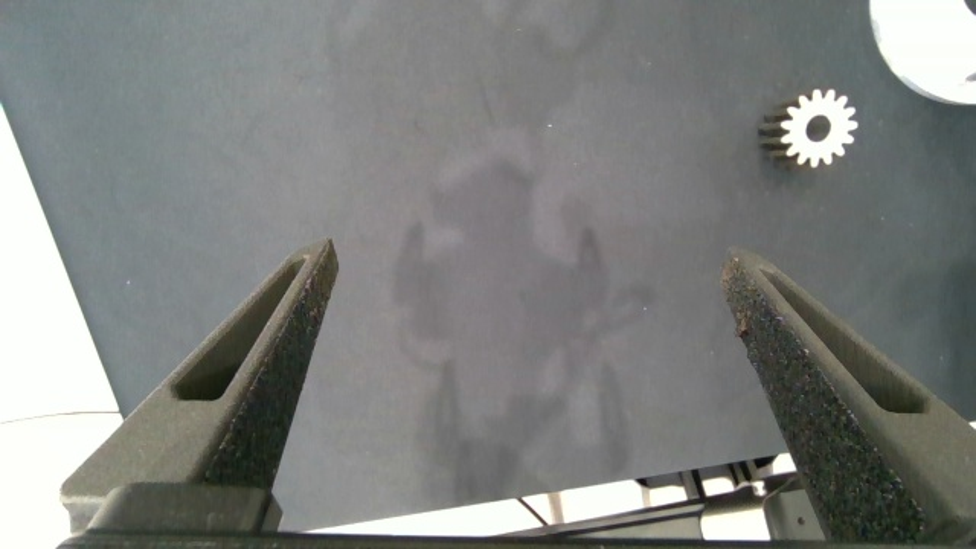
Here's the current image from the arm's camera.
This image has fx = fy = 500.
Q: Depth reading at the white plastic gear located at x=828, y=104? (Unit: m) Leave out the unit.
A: 0.275
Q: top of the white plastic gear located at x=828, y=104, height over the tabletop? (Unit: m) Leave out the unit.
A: 0.026
